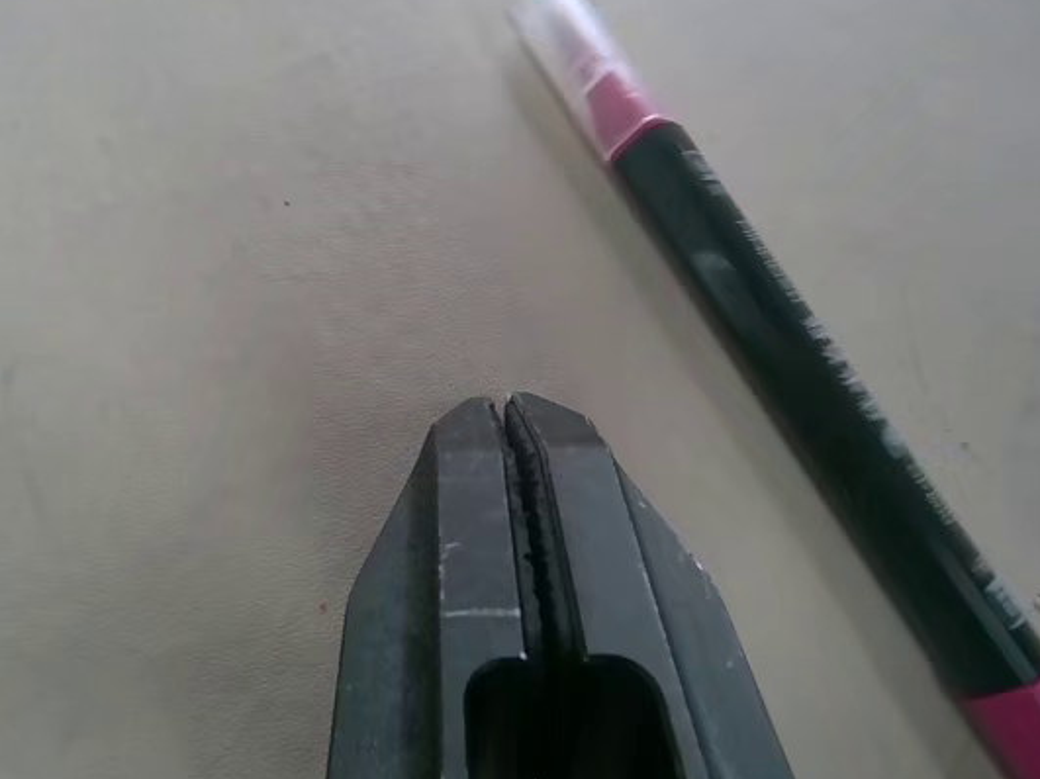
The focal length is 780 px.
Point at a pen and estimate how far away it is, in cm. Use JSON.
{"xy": [792, 370], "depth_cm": 10.1}
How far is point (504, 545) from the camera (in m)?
0.065
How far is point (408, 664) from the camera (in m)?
0.058
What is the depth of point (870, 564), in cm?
9.8
